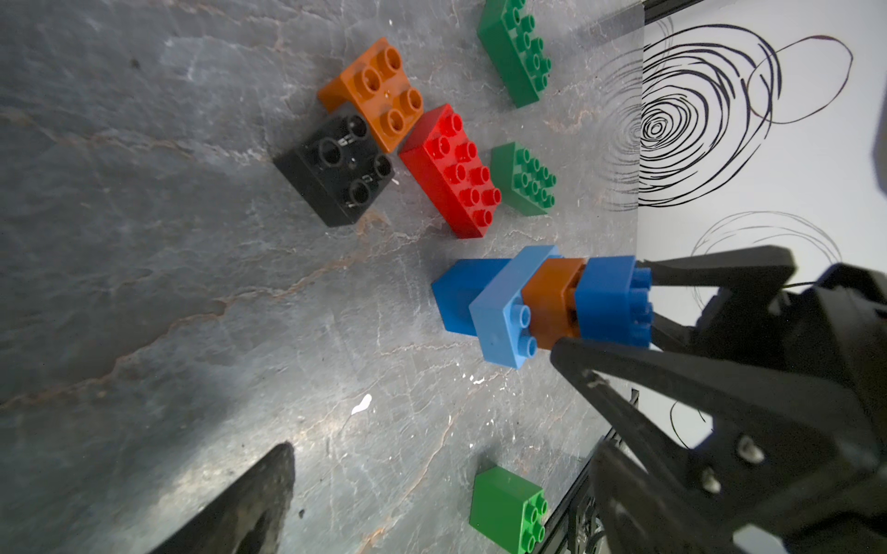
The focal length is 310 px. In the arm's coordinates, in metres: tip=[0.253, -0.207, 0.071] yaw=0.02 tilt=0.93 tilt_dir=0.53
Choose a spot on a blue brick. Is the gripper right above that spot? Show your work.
Blue brick: pixel (500, 314)
Going straight down, the gripper lands at: (330, 396)
Error right in the picture: about 0.051 m
Error up in the picture: about 0.033 m
Picture right, in the arm's axes = (cos(yaw), sin(yaw)) = (cos(0.02), sin(0.02)) = (1.000, 0.020)
Picture up, in the arm's axes = (-sin(yaw), cos(yaw)) = (-0.020, 1.000)
Move = error right * picture right + error up * picture up = 0.051 * (1.000, 0.020) + 0.033 * (-0.020, 1.000) = (0.050, 0.034) m
Target = tip + move = (0.253, -0.207) + (0.050, 0.034) = (0.303, -0.173) m
Distance to move = sqrt(0.050^2 + 0.034^2) = 0.060 m
Lined up (within 0.02 m)? 0.060 >= 0.02, so no
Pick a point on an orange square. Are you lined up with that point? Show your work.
Orange square: pixel (371, 85)
Going straight down, the gripper lands at: (330, 396)
Error right in the picture: about 0.010 m
Error up in the picture: about 0.121 m
Picture right, in the arm's axes = (cos(yaw), sin(yaw)) = (cos(0.02), sin(0.02)) = (1.000, 0.020)
Picture up, in the arm's axes = (-sin(yaw), cos(yaw)) = (-0.020, 1.000)
Move = error right * picture right + error up * picture up = 0.010 * (1.000, 0.020) + 0.121 * (-0.020, 1.000) = (0.008, 0.121) m
Target = tip + move = (0.253, -0.207) + (0.008, 0.121) = (0.261, -0.086) m
Distance to move = sqrt(0.008^2 + 0.121^2) = 0.121 m
Lined up (within 0.02 m)? 0.121 >= 0.02, so no
